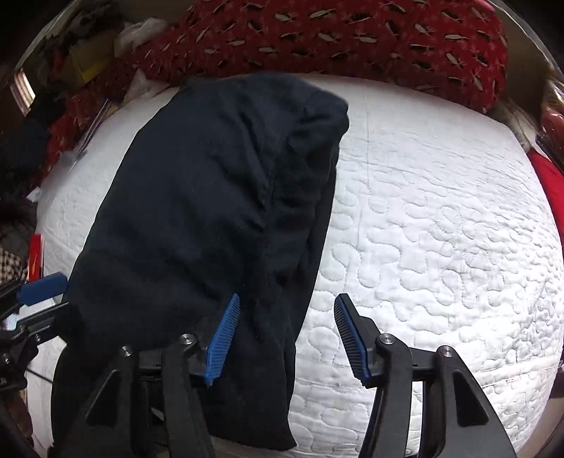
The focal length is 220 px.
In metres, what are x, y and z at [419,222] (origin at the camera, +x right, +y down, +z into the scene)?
(0.138, -0.016, 0.187)

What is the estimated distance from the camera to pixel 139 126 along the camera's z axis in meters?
0.403

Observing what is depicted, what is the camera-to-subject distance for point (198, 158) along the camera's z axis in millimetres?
154

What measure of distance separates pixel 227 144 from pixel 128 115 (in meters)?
0.640

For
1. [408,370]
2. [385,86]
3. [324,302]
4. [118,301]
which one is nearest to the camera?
[408,370]

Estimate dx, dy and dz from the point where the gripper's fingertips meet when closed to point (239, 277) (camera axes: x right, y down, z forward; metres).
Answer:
(-0.029, -0.011, 0.008)

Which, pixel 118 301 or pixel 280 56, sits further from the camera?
pixel 280 56

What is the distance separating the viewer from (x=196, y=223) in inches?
5.41

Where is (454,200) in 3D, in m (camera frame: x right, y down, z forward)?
(0.204, -0.044, 0.194)

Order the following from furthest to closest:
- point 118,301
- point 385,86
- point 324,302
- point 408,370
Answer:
point 385,86 > point 324,302 > point 118,301 > point 408,370

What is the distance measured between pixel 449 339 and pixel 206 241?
21.0cm

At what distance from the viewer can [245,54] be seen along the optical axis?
44.7 cm

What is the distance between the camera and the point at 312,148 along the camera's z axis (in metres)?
0.156

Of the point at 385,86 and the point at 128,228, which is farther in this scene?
the point at 385,86

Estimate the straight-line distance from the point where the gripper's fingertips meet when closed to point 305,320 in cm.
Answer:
4.2

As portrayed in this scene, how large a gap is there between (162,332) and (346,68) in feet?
2.105

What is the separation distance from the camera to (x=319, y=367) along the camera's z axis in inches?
5.42

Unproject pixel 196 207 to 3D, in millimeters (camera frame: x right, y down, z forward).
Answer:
(-58, -21, 139)

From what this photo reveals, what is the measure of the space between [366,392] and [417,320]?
0.071 meters

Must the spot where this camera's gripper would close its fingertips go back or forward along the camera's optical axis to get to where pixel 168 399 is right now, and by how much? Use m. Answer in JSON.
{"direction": "back", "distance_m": 0.087}

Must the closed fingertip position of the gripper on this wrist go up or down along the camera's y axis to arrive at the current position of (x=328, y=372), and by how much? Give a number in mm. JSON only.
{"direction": "down", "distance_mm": 62}

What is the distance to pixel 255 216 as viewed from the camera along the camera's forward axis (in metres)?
0.142

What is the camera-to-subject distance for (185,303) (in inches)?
4.92

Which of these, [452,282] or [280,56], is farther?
[280,56]

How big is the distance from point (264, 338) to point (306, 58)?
2.054 ft

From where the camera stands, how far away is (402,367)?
5.5 centimetres

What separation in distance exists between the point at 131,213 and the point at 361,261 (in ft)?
0.628
